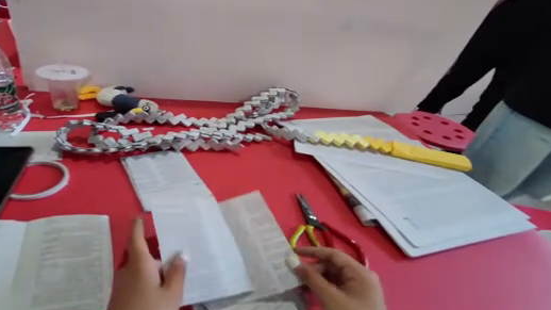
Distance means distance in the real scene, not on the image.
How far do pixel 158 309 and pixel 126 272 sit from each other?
0.156ft

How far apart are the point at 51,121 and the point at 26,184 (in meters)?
0.185

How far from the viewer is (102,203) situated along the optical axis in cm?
43.1

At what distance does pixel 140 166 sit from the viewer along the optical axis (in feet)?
1.662

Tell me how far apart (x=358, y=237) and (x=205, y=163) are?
25.7 centimetres

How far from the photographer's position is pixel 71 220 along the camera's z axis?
1.286ft

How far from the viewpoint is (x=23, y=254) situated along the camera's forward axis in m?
0.344

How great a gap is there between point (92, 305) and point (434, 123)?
4.783ft

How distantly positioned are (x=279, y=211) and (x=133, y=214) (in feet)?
0.667

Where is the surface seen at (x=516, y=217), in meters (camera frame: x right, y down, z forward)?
(0.371, 0.120, 0.655)

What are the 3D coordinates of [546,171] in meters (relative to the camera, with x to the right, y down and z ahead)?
(0.764, 0.043, 1.181)

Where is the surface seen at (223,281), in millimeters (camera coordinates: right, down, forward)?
(-58, 167, 371)

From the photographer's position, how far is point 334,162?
0.633m

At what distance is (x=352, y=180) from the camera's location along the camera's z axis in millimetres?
605

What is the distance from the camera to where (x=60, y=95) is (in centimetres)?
56.0

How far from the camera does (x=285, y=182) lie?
0.559 metres

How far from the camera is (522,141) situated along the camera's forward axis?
1.010 metres
